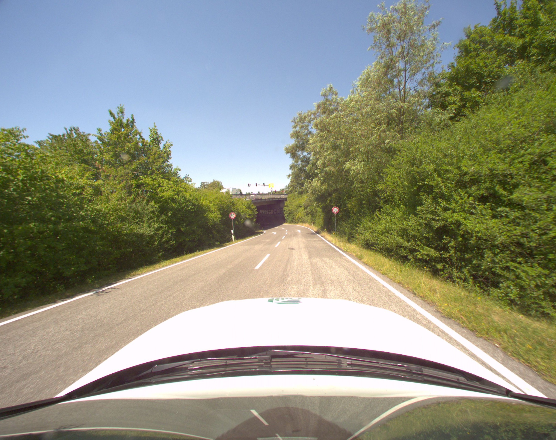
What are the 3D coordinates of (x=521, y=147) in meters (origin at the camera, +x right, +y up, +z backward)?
(4.52, 1.31, -3.92)

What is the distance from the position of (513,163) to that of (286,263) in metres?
6.05

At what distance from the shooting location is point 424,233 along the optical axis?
5475 mm

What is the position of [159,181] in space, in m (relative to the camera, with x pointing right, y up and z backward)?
(-6.41, 1.91, -10.88)

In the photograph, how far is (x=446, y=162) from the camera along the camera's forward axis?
192 inches

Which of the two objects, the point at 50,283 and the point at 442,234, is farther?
the point at 50,283

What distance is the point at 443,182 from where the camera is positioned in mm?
4732

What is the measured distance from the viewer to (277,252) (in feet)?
33.6

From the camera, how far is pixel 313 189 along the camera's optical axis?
17426mm

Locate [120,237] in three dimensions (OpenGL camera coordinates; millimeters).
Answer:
(-6386, -741, -8249)

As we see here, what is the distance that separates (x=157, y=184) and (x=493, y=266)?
12857mm

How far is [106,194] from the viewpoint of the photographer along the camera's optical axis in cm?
947

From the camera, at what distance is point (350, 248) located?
9.87 metres

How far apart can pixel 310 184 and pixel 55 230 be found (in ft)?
55.8

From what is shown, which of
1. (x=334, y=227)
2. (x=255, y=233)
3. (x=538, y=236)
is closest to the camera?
(x=538, y=236)

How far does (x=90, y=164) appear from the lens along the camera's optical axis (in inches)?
410

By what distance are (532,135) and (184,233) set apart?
13619mm

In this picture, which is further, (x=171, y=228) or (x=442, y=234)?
(x=171, y=228)

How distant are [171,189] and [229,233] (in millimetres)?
9138

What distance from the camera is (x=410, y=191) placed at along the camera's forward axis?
6.03 m

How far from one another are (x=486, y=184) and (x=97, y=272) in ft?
37.5

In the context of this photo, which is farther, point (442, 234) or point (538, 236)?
point (442, 234)

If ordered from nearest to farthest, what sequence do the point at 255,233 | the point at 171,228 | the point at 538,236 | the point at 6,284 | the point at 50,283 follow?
the point at 538,236, the point at 6,284, the point at 50,283, the point at 171,228, the point at 255,233
